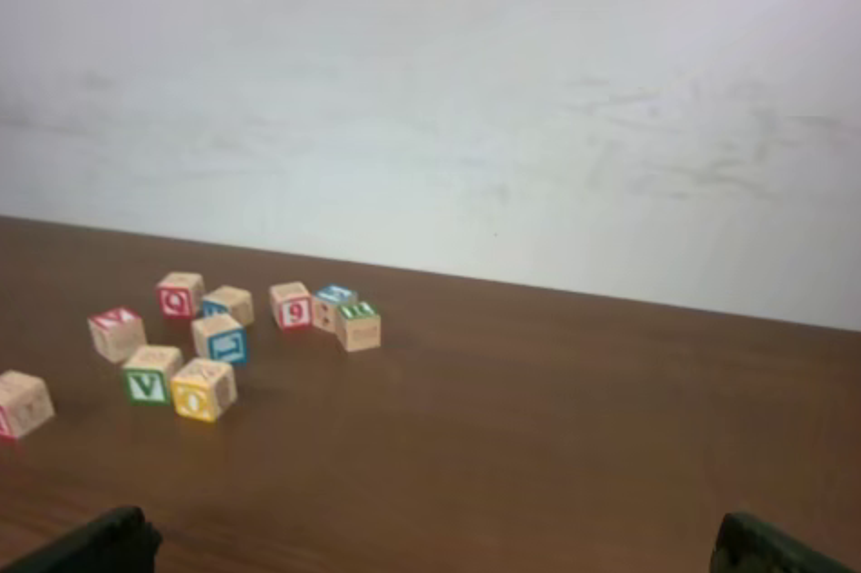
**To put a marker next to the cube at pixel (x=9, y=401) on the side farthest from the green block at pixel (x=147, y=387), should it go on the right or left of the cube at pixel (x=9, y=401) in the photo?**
left

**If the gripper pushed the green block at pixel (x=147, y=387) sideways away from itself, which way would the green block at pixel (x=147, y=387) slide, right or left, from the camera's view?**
left

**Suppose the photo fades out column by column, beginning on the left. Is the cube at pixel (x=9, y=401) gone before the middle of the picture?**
yes

